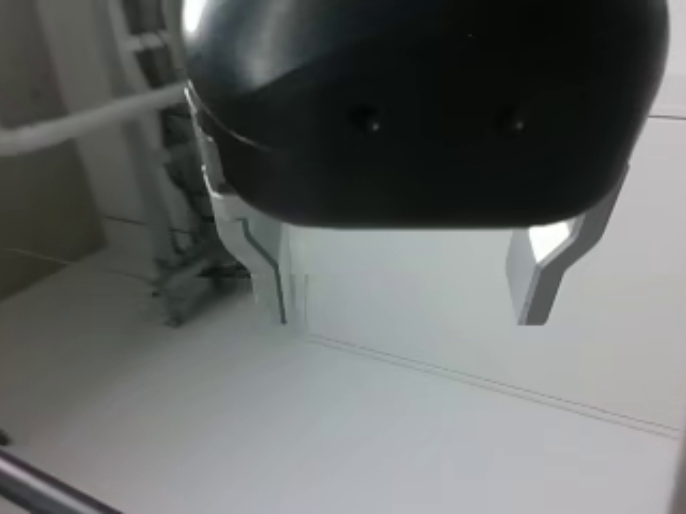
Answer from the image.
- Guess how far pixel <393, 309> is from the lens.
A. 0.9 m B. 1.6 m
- B
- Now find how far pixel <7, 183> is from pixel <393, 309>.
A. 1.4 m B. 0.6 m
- A
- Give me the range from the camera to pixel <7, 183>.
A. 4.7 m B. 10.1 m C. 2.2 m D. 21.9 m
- C
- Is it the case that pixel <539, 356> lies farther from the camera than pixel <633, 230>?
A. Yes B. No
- A
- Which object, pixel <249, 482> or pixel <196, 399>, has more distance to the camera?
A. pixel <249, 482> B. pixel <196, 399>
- B
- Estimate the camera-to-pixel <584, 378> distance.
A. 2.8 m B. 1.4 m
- B
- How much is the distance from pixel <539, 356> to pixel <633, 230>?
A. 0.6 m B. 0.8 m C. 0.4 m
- C
